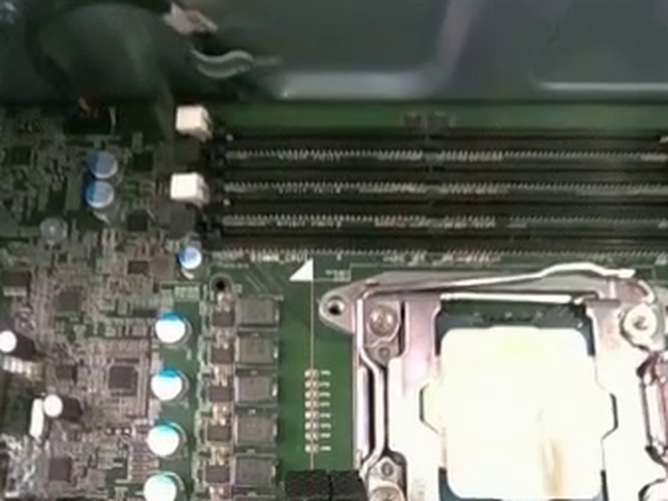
<question>I want to know how far the cpu at <519, 400> is from the camera.
(A) 21.0 cm
(B) 38.6 cm
(C) 70.7 cm
(D) 129.7 cm</question>
<answer>A</answer>
<question>By what amount is point <453, 230> deeper than point <172, 6>?
(A) 3.4 cm
(B) 6.7 cm</question>
<answer>A</answer>
<question>How far off is point <102, 466> from whoever took this picture?
(A) 20.9 cm
(B) 39.3 cm
(C) 11.2 cm
(D) 73.8 cm</question>
<answer>A</answer>
<question>Next, the distance between the cpu at <519, 400> and point <453, 230>.
(A) 4.9 cm
(B) 1.6 cm
(C) 2.8 cm</question>
<answer>A</answer>
<question>Quick one: depth of point <625, 20>?
(A) 12.1 cm
(B) 4.4 cm
(C) 20.1 cm
(D) 7.3 cm</question>
<answer>C</answer>
<question>Estimate the camera's range to point <90, 250>.
(A) 22.5 cm
(B) 32.0 cm
(C) 15.8 cm
(D) 45.6 cm</question>
<answer>A</answer>
